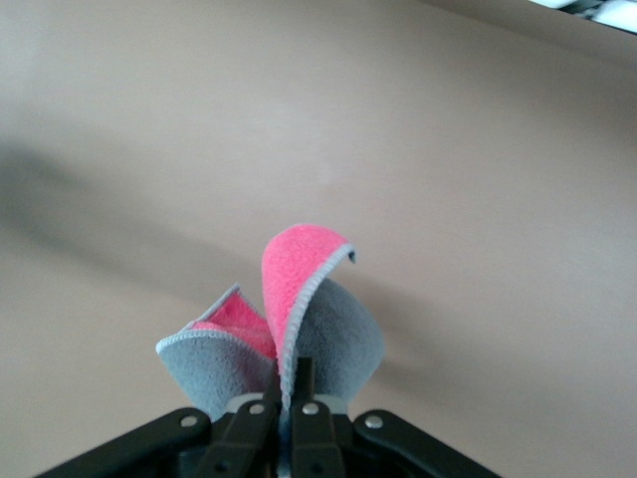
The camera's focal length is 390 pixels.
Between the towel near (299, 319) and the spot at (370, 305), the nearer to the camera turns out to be the towel near (299, 319).
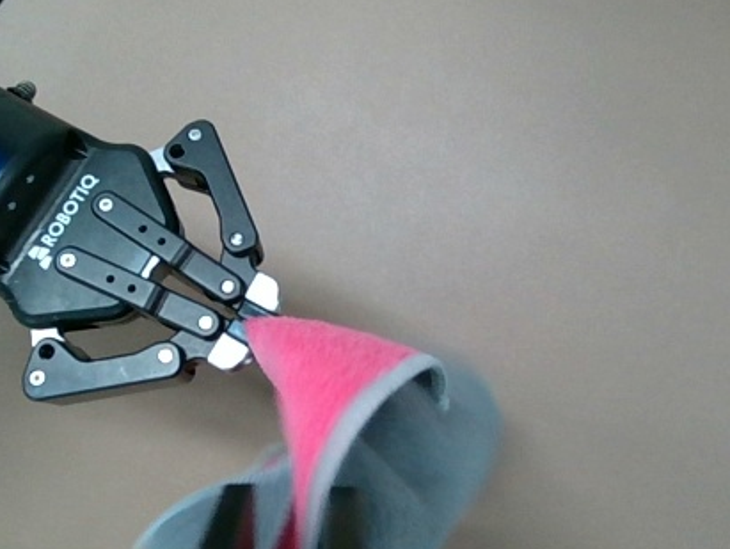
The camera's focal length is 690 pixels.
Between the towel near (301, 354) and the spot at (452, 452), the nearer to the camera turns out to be the towel near (301, 354).
